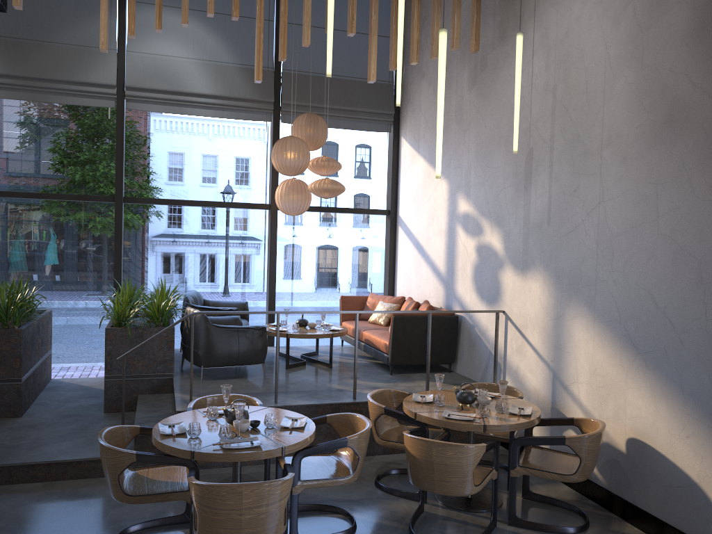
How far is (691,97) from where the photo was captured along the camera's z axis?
164 inches

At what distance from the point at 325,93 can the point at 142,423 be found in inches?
211

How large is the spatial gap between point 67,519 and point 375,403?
7.93ft

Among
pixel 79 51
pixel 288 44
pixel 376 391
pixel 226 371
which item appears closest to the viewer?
pixel 376 391

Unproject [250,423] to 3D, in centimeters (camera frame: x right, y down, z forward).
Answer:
(-72, 106, 419)

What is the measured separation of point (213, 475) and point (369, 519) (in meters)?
1.53

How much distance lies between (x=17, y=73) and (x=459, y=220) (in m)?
5.76

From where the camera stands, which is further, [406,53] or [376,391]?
[406,53]

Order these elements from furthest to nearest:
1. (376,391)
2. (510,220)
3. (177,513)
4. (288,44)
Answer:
(288,44) → (510,220) → (376,391) → (177,513)

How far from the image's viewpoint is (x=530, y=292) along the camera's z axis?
5933mm

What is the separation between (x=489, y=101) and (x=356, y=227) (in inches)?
802

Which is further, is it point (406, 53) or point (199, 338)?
point (406, 53)

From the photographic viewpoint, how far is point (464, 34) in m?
7.35

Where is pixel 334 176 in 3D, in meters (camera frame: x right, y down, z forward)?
(-0.95, -3.92, 26.65)

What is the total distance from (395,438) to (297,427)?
120cm

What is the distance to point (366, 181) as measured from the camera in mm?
27144

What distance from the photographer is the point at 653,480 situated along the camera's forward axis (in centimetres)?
443

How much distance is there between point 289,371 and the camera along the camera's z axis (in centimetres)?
714

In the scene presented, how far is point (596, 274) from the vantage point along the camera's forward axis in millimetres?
5042

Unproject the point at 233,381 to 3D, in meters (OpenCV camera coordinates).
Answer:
(-1.30, 1.22, 6.55)

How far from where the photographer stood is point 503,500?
4.97m

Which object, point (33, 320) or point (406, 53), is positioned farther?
point (406, 53)

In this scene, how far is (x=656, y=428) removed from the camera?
174 inches
